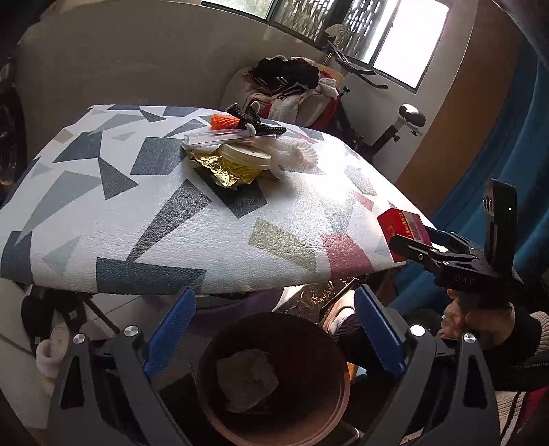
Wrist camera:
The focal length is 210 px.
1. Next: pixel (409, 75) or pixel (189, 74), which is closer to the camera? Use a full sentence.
In the comparison between pixel (409, 75) and pixel (189, 74), the closer to the camera is pixel (189, 74).
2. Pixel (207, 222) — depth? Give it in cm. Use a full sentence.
The estimated depth of pixel (207, 222) from the camera is 24.4cm.
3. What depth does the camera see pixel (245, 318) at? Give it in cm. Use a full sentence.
Judging by eye, pixel (245, 318) is 33.4cm from the camera.
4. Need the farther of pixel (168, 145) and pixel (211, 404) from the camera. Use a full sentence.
Of pixel (168, 145) and pixel (211, 404), the more remote from the camera is pixel (168, 145).
